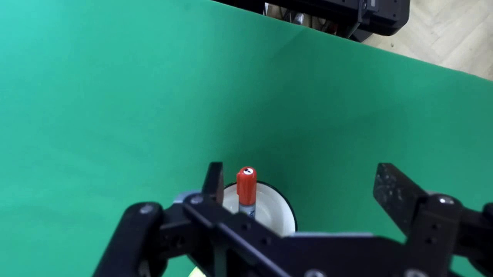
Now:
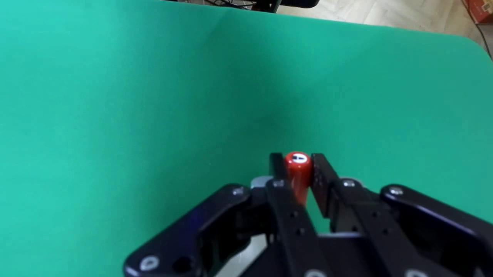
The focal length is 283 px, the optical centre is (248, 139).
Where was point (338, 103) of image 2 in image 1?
[384, 139]
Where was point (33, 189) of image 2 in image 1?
[117, 150]
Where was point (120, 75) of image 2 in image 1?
[197, 73]
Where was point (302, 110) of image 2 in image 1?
[346, 137]
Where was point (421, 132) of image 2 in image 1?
[465, 188]
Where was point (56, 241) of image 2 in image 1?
[124, 193]
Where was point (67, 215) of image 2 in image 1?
[135, 176]
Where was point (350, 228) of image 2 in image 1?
on the gripper
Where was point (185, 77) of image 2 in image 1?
[250, 85]
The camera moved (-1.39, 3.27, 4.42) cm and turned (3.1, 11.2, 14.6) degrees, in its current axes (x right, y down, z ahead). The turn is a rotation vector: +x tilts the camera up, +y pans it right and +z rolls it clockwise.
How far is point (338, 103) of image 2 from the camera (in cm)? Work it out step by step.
In image 1: (384, 139)
Lens distortion: small
Without the rotation = (384, 139) rotated by (-3.1, -11.2, -14.6) degrees = (319, 128)
Shift in y = 128 - 103 = 25 px
Pixels from centre = 128 - 139 = -11 px
Depth = (focal length * move down - pixels from centre * move ahead) / shift = (283 * 3.27 - (-11) * 4.42) / 25 = (925.41 - (-48.62)) / 25 = 974.03 / 25 = 39.0 cm
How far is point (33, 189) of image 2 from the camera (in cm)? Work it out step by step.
In image 1: (117, 150)
Lens distortion: small
Without the rotation = (117, 150) rotated by (-3.1, -11.2, -14.6) degrees = (52, 212)
Shift in y = 212 - 189 = 23 px
Pixels from centre = 212 - 139 = 73 px
Depth = (focal length * move down - pixels from centre * move ahead) / shift = (283 * 3.27 - 73 * 4.42) / 23 = (925.41 - 322.66) / 23 = 602.75 / 23 = 26.2 cm
